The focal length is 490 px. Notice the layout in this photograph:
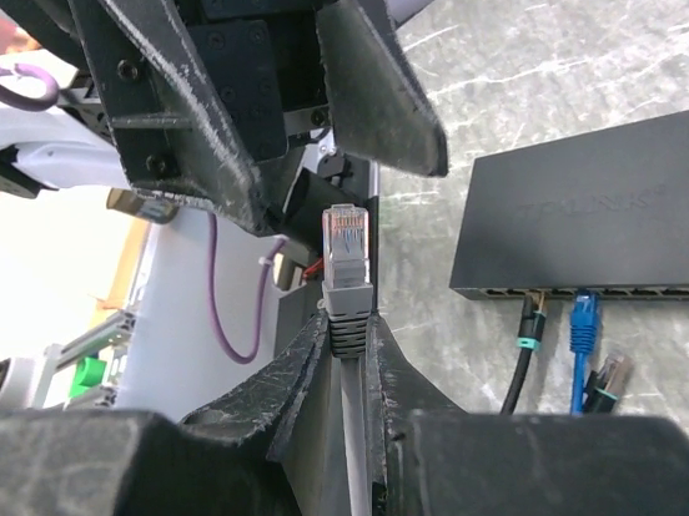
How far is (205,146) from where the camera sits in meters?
0.134

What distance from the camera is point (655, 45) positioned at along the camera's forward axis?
0.309 meters

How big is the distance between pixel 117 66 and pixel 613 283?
0.785 feet

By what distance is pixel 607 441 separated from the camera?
3.2cm

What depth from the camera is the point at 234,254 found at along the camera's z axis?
615 mm

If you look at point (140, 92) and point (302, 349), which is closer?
point (302, 349)

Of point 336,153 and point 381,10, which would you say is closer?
point 381,10

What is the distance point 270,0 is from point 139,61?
0.050 metres

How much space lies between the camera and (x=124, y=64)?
155 mm

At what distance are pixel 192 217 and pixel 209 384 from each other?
0.317m

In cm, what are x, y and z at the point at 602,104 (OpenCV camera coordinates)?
(17.2, -10.3, 32.1)

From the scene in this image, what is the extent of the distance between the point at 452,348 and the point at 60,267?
2035 millimetres

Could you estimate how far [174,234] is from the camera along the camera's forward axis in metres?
0.806

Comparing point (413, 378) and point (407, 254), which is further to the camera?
point (407, 254)

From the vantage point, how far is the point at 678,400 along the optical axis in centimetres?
22.6

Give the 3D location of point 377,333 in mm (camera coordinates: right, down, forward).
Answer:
(8, 19, 123)

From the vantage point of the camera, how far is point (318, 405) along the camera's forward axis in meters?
0.105

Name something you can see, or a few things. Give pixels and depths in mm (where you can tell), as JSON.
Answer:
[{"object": "grey cable", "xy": [355, 466]}, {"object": "blue plug", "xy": [582, 324], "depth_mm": 257}, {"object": "teal-booted black cable", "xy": [526, 333]}, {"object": "switch port", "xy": [607, 293], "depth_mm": 259}]
